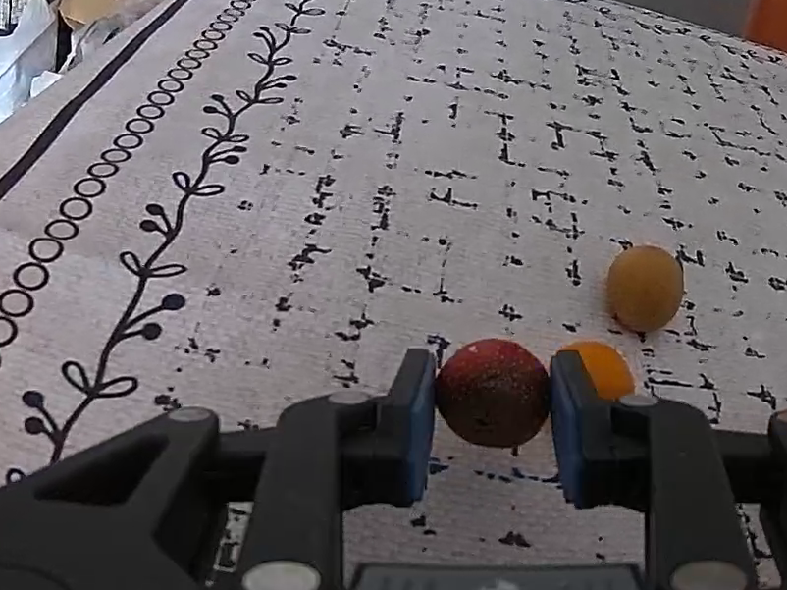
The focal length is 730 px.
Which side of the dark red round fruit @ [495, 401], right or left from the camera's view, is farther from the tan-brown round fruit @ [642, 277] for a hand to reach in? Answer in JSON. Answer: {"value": "left"}
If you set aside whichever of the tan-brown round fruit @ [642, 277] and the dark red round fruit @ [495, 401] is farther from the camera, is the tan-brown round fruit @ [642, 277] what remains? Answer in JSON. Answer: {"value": "no"}
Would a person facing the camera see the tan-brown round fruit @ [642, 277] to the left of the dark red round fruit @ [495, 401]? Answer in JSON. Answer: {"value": "yes"}
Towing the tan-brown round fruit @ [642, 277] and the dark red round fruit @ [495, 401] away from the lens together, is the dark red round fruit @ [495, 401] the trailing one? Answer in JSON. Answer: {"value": "yes"}
